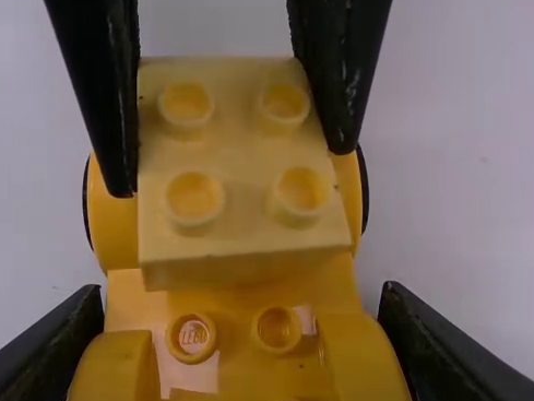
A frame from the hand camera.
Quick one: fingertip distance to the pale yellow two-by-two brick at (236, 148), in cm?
~4.1 cm
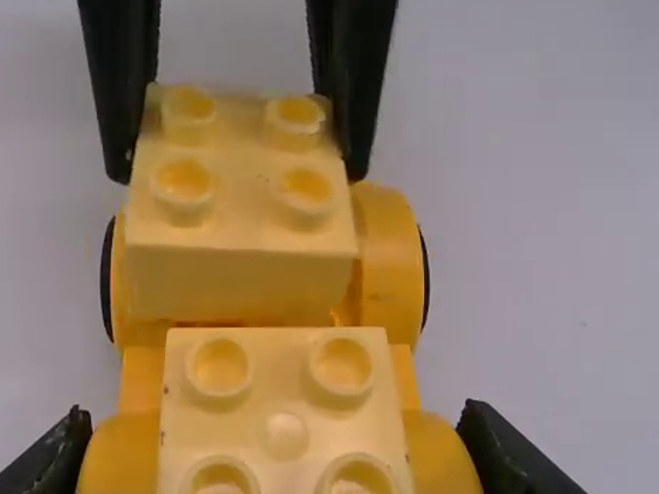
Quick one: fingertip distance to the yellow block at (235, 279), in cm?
~3.2 cm
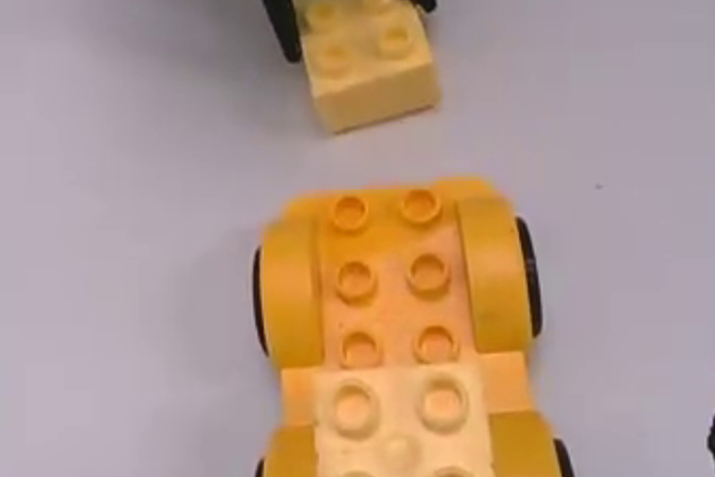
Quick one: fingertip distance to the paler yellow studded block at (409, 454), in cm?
~5.9 cm
